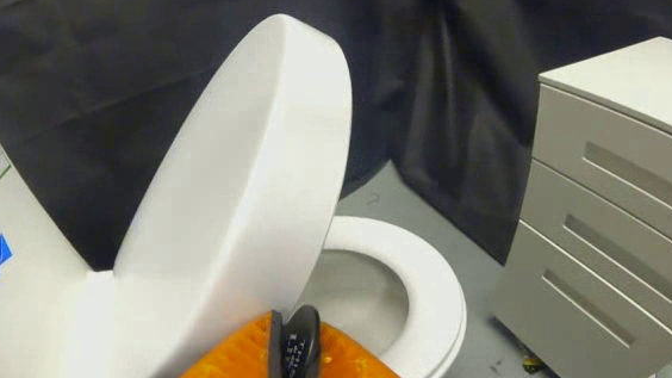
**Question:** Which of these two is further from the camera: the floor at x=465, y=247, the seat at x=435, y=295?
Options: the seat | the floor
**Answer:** the floor

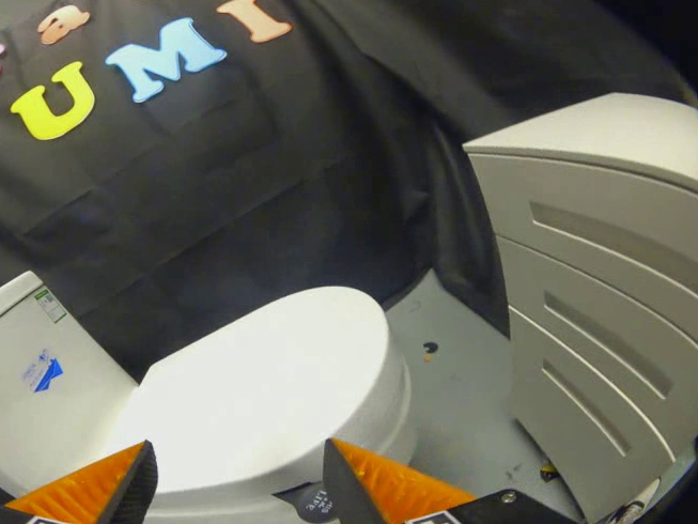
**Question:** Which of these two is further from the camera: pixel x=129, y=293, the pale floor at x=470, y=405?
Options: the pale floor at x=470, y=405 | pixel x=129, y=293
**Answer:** pixel x=129, y=293

